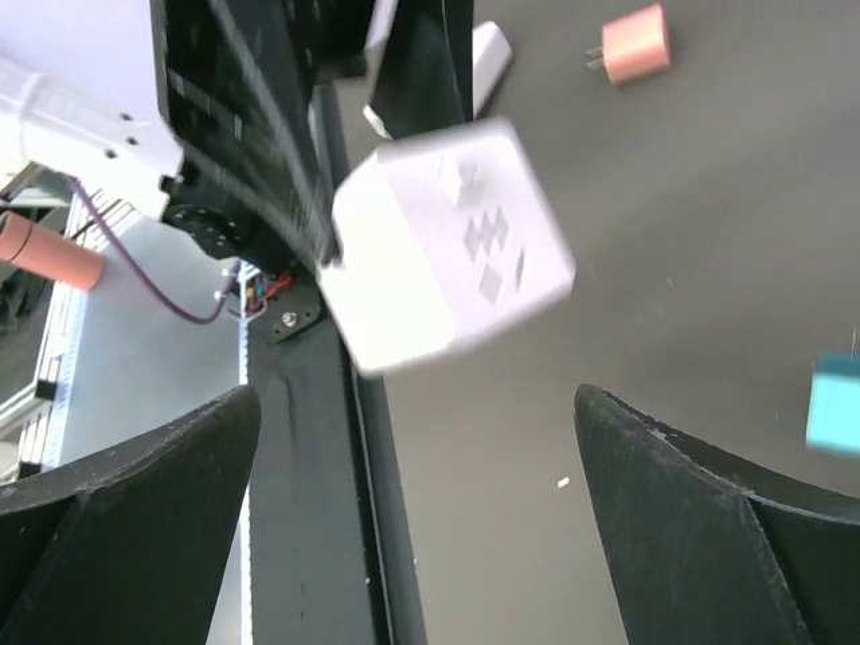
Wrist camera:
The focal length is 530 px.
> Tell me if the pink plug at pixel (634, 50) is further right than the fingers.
Yep.
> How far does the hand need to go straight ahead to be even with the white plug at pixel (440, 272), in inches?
Around 0.9 in to go.
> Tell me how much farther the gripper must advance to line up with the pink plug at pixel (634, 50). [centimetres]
Approximately 31.9 cm.
